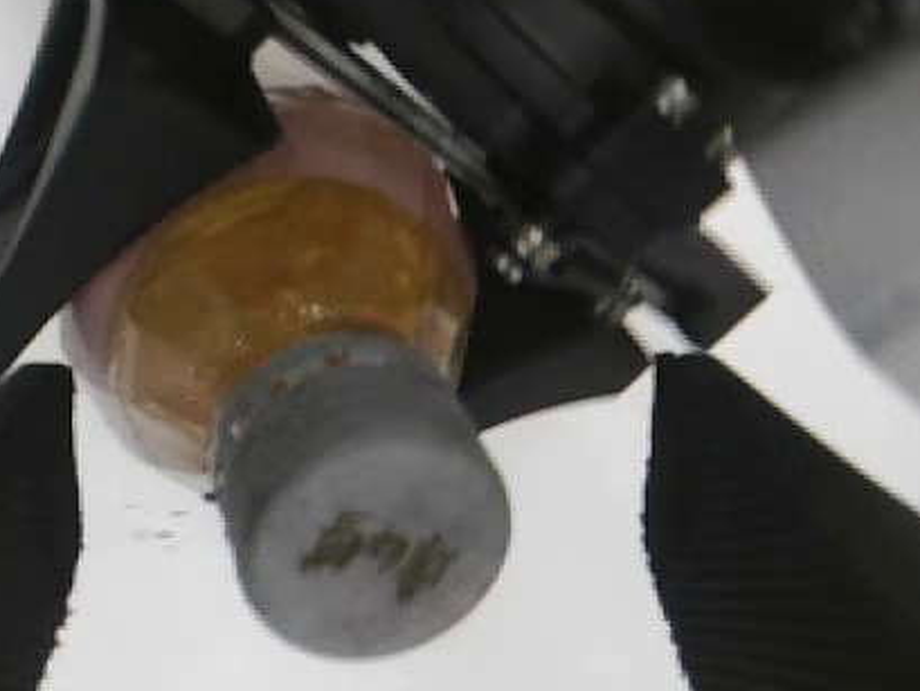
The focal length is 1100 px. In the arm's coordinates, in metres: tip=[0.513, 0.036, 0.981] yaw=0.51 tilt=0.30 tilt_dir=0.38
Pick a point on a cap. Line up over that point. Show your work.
Cap: pixel (361, 525)
Going straight down, the gripper lands at: (372, 449)
Offset right in the picture ≈ -0.005 m
Offset up in the picture ≈ 0.002 m
Picture right, in the arm's axes = (cos(yaw), sin(yaw)) = (cos(0.51), sin(0.51)) = (0.873, 0.488)
Picture up, in the arm's axes = (-sin(yaw), cos(yaw)) = (-0.488, 0.873)
Move = offset right · picture right + offset up · picture up = -0.005 · (0.873, 0.488) + 0.002 · (-0.488, 0.873) = (-0.005, -0.001) m
New position = tip + move = (0.513, 0.036) + (-0.005, -0.001) = (0.508, 0.035) m
Distance to move = √((-0.005)² + (-0.001)²) = 0.005 m
Already lined up (within 0.02 m)? 0.005 < 0.02, so yes
